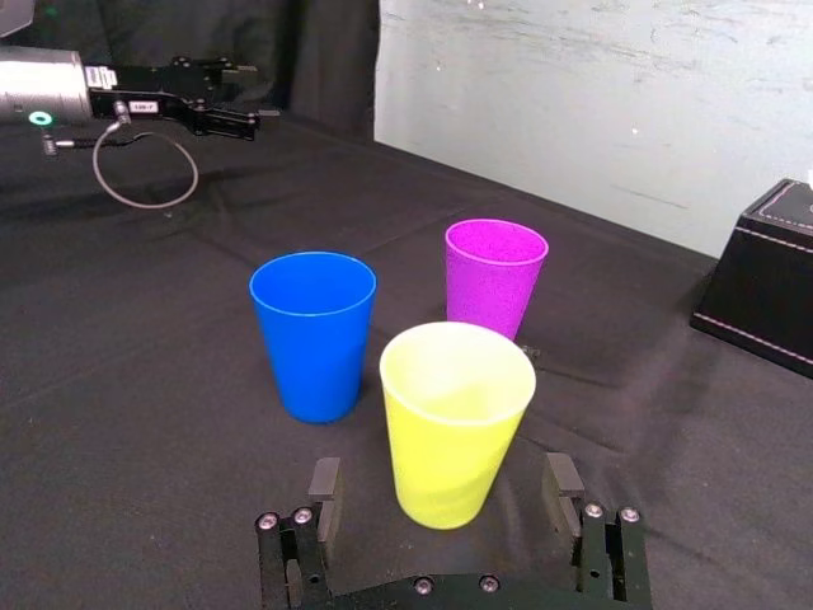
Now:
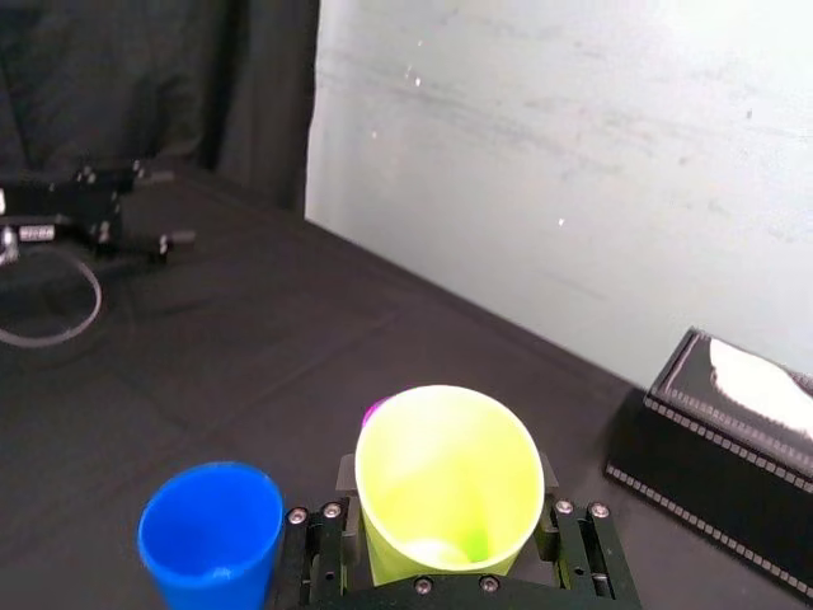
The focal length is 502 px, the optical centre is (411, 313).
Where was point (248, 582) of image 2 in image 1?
[348, 332]
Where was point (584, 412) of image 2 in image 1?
[667, 279]
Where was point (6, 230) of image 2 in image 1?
[118, 102]
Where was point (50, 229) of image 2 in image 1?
[153, 105]
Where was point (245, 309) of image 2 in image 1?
[324, 202]
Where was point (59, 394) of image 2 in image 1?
[165, 256]
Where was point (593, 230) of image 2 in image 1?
[670, 134]
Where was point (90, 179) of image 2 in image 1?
[185, 65]
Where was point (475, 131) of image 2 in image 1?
[541, 47]
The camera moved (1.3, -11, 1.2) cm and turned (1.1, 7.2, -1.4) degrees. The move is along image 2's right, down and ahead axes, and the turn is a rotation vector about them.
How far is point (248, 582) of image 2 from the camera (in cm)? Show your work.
Match in image 1: (348, 332)
Lens distortion: small
Without the rotation = (348, 332) rotated by (-1.1, -7.2, 1.4) degrees = (282, 340)
Shift in y = 340 − 582 = -242 px
Pixels from centre = 340 − 313 = 27 px
Depth = (focal length × move down − pixels from centre × move ahead) / shift = (502 × (-11) − 27 × 1.2) / (-242) = (-5522 − 32.4) / (-242) = -5554.4 / (-242) = 23.0 cm
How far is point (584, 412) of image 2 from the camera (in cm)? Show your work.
Match in image 1: (667, 279)
Lens distortion: small
Without the rotation = (667, 279) rotated by (-1.1, -7.2, 1.4) degrees = (592, 295)
Shift in y = 295 − 412 = -117 px
Pixels from centre = 295 − 313 = -18 px
Depth = (focal length × move down − pixels from centre × move ahead) / shift = (502 × (-11) − (-18) × 1.2) / (-117) = (-5522 − (-21.6)) / (-117) = -5500.4 / (-117) = 47.0 cm
